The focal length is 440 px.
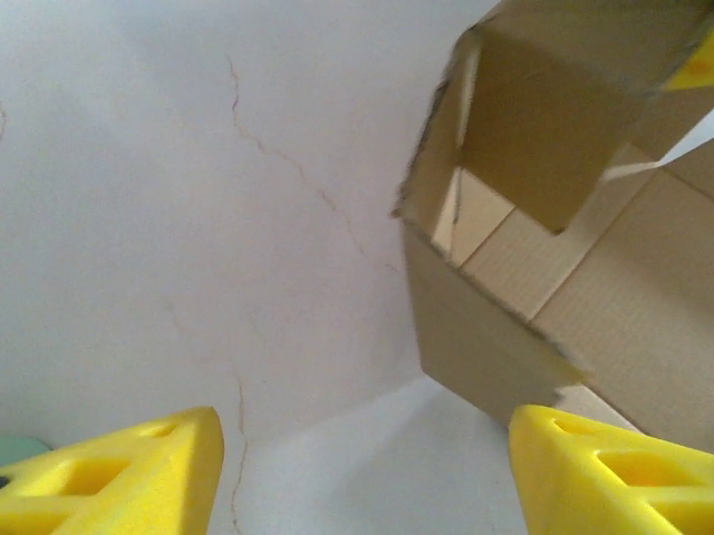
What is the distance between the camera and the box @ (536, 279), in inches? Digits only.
9.9

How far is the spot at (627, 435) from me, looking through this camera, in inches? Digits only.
2.9

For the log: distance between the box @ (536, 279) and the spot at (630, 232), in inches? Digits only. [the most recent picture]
2.5

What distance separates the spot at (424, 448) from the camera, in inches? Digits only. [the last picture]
8.9

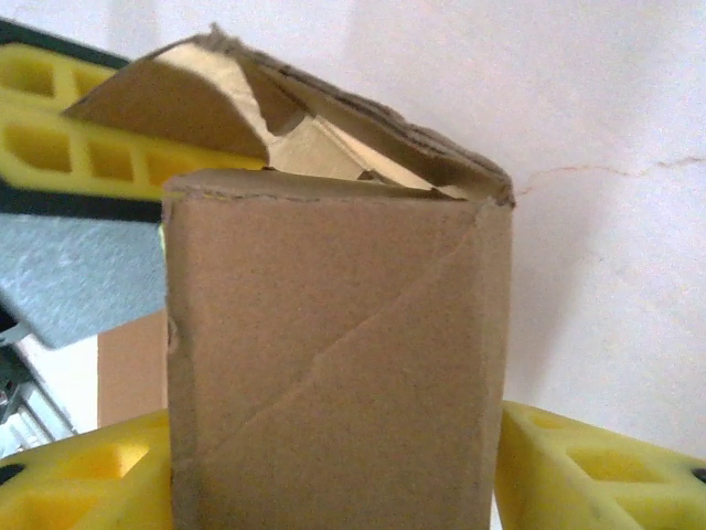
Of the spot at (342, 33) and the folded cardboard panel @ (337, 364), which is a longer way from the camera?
spot at (342, 33)

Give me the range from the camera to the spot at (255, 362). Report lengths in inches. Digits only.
2.4

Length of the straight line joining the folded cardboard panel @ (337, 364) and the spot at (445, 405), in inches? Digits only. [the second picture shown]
0.7

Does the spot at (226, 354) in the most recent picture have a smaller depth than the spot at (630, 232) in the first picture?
Yes.

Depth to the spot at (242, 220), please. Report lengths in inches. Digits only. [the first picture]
10.8

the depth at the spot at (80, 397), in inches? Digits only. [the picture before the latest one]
9.7

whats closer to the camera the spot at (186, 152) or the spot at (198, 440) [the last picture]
spot at (198, 440)

